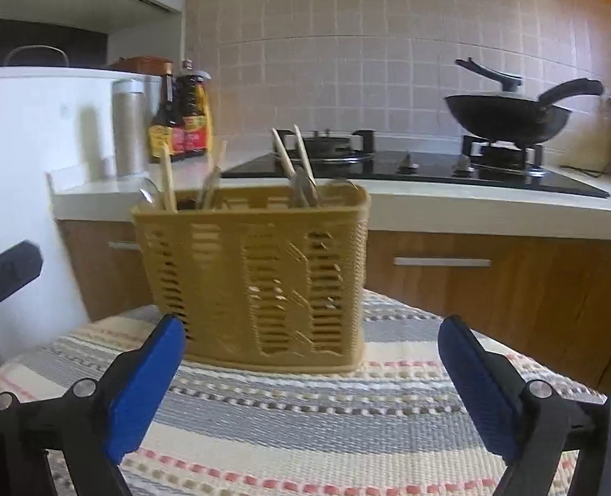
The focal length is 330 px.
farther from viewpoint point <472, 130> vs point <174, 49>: point <174, 49>
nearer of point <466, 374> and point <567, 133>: point <466, 374>
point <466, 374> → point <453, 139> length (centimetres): 97.0
